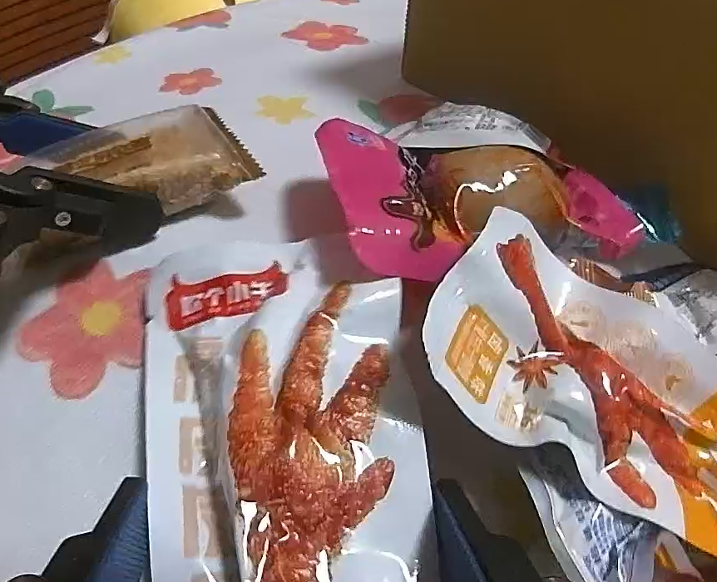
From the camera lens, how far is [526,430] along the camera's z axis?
0.109 m

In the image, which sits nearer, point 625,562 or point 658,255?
point 625,562

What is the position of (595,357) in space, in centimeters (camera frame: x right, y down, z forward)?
(6.2, 1.5, 12.2)

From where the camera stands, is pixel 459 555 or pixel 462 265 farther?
pixel 462 265

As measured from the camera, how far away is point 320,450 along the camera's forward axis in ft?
0.358

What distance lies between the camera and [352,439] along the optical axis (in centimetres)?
11.2

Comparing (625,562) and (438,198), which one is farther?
(438,198)

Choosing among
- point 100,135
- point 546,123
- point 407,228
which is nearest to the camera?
point 407,228

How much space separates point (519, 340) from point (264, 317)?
0.217ft

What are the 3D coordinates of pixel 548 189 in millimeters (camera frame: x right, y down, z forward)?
(67, -37, 169)

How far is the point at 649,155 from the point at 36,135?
0.255 m

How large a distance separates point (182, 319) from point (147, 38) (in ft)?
0.876

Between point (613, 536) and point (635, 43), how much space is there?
18.3 centimetres

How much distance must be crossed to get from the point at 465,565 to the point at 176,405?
0.084m

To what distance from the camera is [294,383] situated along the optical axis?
11.8cm

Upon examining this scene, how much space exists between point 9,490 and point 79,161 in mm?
117

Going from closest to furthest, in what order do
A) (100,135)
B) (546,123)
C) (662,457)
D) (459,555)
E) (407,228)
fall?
(459,555)
(662,457)
(407,228)
(100,135)
(546,123)

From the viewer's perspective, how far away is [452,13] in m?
0.228

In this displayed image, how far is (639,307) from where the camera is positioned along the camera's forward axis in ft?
0.441

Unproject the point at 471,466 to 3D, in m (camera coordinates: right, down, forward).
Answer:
(0.031, 0.046, 0.130)

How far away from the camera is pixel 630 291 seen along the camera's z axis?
14.1cm

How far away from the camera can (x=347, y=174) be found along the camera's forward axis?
0.156 m

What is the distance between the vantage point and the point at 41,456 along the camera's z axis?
116 millimetres
